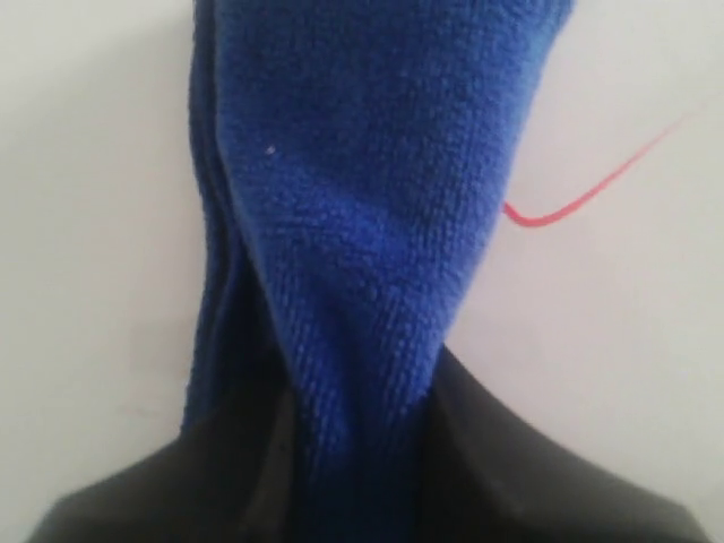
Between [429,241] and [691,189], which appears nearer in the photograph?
[429,241]

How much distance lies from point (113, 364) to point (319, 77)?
88 millimetres

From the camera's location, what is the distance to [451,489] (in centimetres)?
7.7

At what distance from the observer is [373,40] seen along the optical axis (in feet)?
0.33

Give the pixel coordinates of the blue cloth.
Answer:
[362,226]

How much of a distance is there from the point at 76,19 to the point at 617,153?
13.4 centimetres

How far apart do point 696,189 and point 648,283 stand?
0.03m

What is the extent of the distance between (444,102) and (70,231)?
0.310ft

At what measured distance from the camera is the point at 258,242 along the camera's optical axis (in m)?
0.10

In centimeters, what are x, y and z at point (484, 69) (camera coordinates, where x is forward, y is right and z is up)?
(10.0, 2.2, 3.2)

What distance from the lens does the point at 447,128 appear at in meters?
0.10

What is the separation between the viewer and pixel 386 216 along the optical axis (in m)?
0.10

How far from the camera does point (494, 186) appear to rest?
10.4 cm

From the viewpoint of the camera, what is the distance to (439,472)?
84 mm

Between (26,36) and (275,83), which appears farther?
(26,36)

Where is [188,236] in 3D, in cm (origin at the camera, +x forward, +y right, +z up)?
(13.6, -4.2, 0.2)

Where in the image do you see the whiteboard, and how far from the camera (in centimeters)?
(91, 226), 13.5 centimeters

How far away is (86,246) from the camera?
13.6cm
